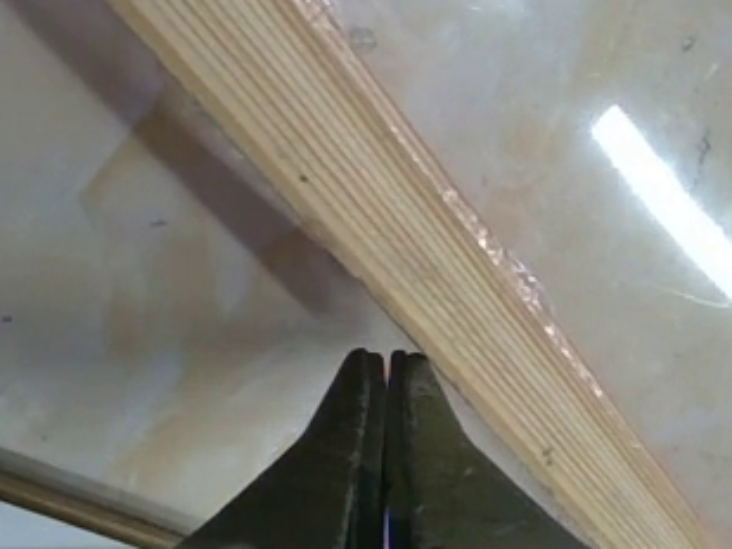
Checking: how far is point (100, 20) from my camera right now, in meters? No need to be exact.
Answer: 0.12
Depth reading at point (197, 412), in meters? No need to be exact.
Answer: 0.15
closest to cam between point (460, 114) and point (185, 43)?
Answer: point (185, 43)
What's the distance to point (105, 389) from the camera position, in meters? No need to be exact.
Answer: 0.15
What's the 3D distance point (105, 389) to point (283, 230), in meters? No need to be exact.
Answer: 0.03
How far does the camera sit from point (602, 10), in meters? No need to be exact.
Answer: 0.15
